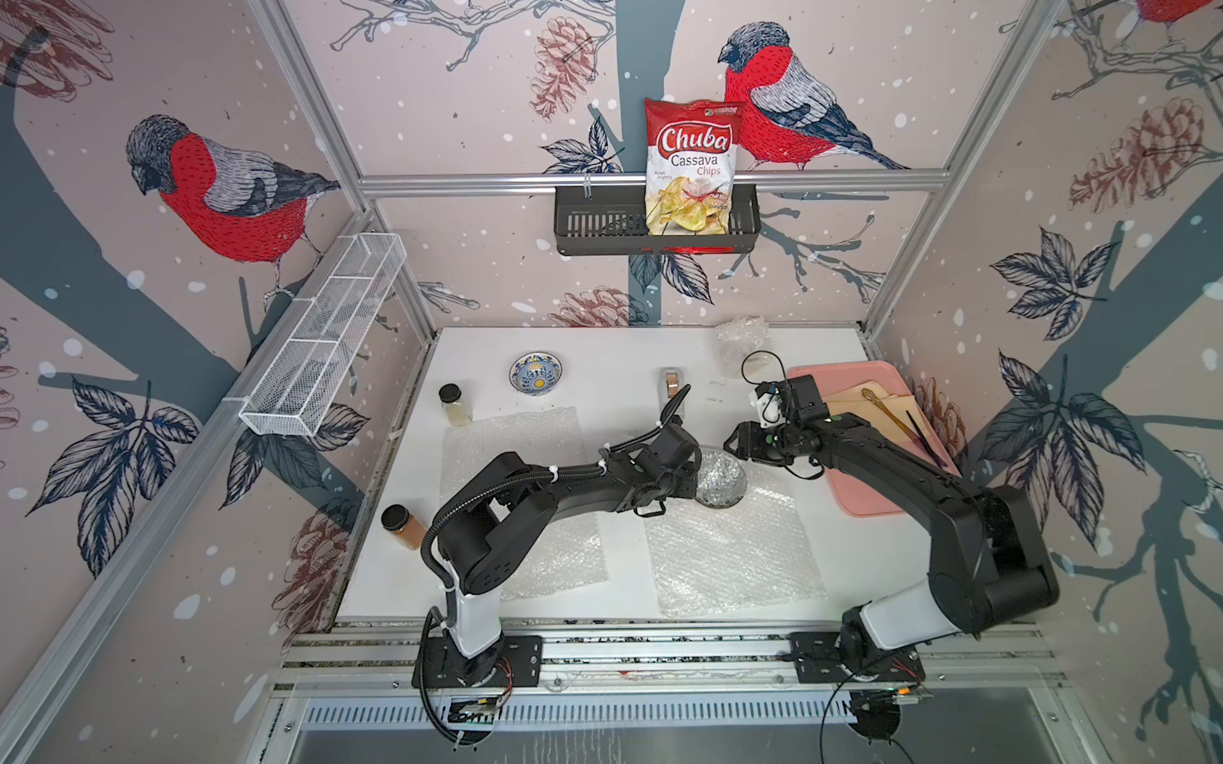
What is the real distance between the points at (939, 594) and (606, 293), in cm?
92.0
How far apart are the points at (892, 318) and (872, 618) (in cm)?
79.9
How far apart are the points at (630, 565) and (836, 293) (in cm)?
84.9
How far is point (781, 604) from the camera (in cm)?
80.2
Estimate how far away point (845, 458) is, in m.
0.617
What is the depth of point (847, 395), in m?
1.075
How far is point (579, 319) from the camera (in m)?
1.262
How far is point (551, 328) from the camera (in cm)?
126.5
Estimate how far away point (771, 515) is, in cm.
89.0
